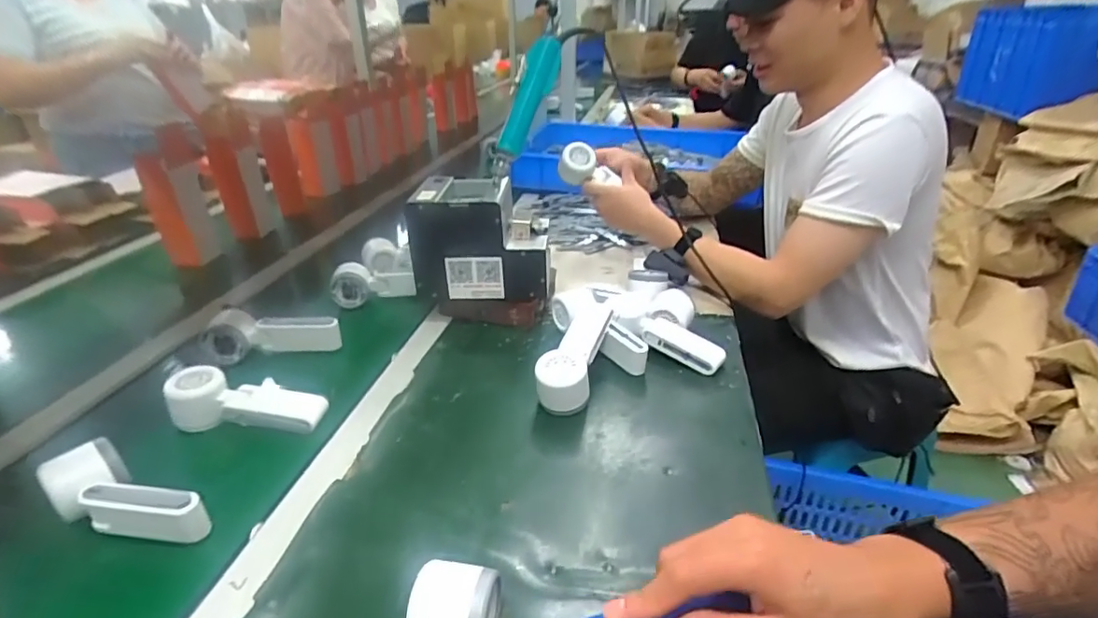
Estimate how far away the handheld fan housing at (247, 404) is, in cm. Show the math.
Edges: (164, 399), (327, 400)
True size ≈ 17.7 cm
Size in the image = √((327 - 164)² + (400 - 399)²) = 163 px
Focal length ≈ 550 px
Distance from the camera = focal length · true size / size in the image = 550 · 17.7 / 163 = 59.7 cm
